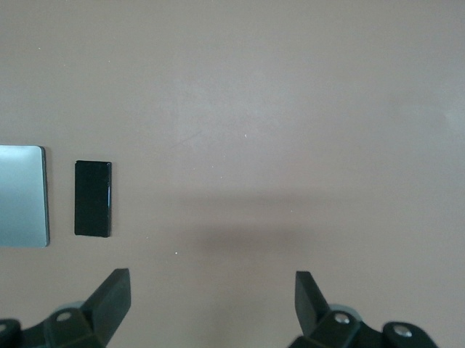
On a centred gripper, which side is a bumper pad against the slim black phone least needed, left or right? right
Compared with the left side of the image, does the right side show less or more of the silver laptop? less
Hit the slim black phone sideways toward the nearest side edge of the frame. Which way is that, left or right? left
